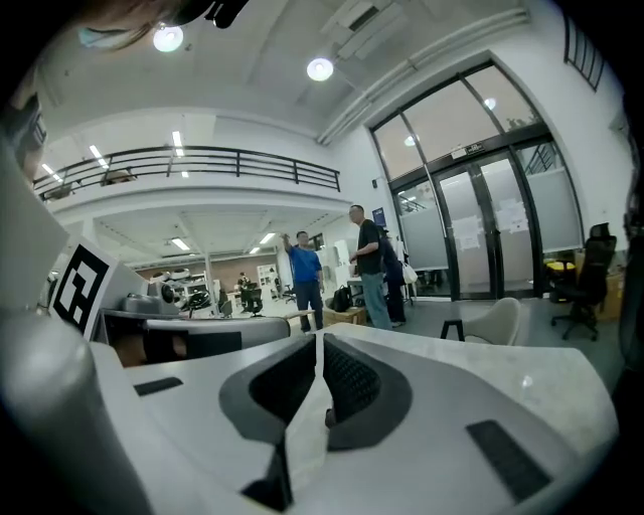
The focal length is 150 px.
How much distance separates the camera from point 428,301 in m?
2.65

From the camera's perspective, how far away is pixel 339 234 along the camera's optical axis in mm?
4131

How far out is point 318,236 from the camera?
5195 millimetres

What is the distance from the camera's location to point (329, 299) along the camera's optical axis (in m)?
2.82

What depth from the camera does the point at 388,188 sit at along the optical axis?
118.51 inches

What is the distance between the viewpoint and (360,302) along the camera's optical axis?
2792mm

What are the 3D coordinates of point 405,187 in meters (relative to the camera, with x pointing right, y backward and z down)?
(1.761, -2.782, -1.564)

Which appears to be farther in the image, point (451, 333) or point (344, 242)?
point (344, 242)

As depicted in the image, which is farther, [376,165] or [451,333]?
[376,165]

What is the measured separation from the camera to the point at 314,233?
5220mm

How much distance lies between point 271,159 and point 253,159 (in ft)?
1.38

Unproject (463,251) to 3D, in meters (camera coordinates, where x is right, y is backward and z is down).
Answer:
(2.499, -2.097, -0.170)

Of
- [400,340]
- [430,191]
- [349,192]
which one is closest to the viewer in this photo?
[400,340]

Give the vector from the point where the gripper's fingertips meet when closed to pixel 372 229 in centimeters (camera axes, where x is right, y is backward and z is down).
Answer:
(58.2, -152.6, -40.9)

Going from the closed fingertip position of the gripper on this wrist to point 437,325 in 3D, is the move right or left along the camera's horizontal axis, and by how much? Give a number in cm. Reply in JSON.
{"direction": "right", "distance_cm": 157.3}

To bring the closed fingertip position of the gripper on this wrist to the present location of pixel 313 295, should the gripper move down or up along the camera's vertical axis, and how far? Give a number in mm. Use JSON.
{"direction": "down", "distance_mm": 434}

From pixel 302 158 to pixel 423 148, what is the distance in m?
2.71

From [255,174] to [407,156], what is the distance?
123.05 inches

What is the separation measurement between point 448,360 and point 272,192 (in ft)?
9.77

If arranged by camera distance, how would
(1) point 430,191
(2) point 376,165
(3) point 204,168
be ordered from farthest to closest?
(2) point 376,165, (1) point 430,191, (3) point 204,168

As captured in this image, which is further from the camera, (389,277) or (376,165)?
(376,165)

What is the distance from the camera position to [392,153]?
2846mm

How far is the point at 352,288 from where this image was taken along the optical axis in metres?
2.92

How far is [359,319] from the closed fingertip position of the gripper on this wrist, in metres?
2.41

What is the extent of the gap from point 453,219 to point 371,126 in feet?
9.92

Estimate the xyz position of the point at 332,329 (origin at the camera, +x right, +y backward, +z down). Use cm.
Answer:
(6.4, -83.2, 39.3)

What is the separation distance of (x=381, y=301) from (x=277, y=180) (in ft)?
9.32
